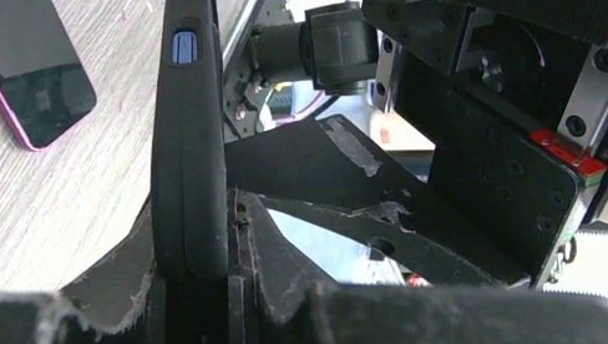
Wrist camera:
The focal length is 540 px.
<question>In three-dimensional space, how far apart are the spot at (363, 51) and the spot at (130, 268)? A rough figure will do.</question>
<answer>Close to 45 cm.</answer>
<question>Guess how far the spot at (337, 124) is from the lens. A rough figure will do.</question>
<answer>I'd say 20 cm.</answer>
<question>camera to the spot at (109, 263) distance pls
A rough figure will do.</question>
<answer>It's 9 cm away.</answer>
<question>what is distance of the spot at (294, 188) to the camera
A rough figure will do.</question>
<answer>Roughly 18 cm from the viewpoint.</answer>
